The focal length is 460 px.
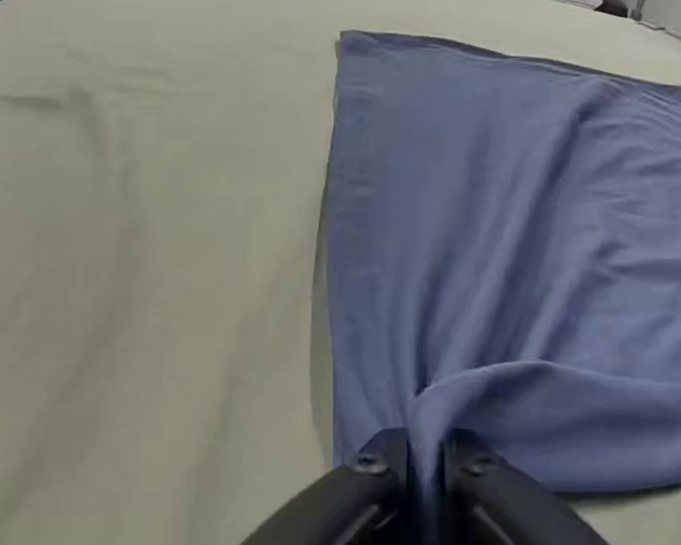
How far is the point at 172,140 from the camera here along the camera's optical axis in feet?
0.894

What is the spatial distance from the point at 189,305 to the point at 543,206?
0.184m

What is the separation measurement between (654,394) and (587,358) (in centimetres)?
3.6

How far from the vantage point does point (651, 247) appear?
0.676 ft

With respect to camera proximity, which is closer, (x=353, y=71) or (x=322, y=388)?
(x=322, y=388)

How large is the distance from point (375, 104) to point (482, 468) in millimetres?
273

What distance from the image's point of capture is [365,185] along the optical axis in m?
0.238

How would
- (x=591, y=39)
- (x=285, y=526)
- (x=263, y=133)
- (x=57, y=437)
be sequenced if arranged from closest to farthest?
(x=285, y=526), (x=57, y=437), (x=263, y=133), (x=591, y=39)

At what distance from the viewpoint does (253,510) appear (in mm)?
127

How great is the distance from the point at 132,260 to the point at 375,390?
12.3cm

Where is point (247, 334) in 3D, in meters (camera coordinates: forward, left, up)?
(0.173, 0.036, -0.024)

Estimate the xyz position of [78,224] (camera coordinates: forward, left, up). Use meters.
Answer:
(0.213, 0.135, 0.022)

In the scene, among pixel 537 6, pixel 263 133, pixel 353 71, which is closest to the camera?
pixel 263 133

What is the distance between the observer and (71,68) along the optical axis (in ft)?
1.225

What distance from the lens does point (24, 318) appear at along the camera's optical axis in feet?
0.556

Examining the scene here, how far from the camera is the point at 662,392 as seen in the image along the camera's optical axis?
12.8 centimetres

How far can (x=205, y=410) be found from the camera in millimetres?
149

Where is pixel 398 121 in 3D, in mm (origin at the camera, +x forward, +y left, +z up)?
(291, -37, 100)

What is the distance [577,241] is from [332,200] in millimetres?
127

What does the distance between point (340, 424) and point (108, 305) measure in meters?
0.108

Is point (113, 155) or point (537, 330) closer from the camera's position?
point (537, 330)

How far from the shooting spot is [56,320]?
17.1 centimetres

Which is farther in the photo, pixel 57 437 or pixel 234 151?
pixel 234 151
